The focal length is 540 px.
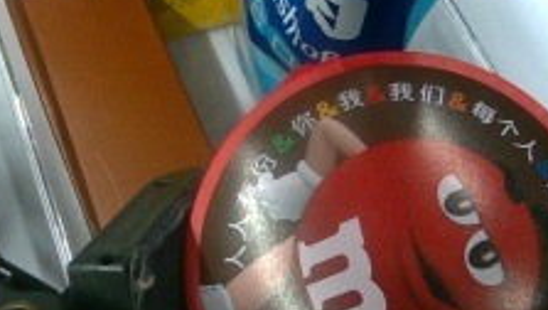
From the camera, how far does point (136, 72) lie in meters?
0.204

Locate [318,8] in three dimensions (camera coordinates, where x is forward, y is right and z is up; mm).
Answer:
(126, 11, 34)

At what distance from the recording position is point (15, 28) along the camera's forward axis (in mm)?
213

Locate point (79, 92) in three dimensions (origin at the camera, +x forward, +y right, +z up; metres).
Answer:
(0.202, -0.069, 0.022)

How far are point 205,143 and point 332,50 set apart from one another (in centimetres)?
7.5

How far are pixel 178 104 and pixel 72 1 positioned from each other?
6.1 cm

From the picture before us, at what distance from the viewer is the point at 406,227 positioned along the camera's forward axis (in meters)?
0.077

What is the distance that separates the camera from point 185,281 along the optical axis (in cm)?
8.1

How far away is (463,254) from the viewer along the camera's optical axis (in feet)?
0.249

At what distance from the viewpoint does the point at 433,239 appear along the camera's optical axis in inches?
3.02

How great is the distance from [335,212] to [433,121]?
0.80 inches

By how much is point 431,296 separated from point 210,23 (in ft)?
0.711

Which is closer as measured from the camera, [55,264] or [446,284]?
[446,284]

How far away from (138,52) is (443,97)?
0.151 metres

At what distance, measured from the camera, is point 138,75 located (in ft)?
0.669

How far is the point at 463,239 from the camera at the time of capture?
0.076 metres

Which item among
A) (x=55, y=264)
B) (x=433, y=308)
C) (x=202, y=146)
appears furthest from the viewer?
(x=55, y=264)

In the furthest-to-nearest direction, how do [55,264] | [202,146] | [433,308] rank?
[55,264] → [202,146] → [433,308]

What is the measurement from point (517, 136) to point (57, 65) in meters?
0.175

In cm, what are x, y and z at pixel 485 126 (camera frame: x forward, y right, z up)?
(7.8, 3.2, 0.4)

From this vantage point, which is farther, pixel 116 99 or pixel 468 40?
pixel 468 40

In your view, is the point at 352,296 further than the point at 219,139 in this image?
No

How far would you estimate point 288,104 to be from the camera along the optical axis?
0.081m
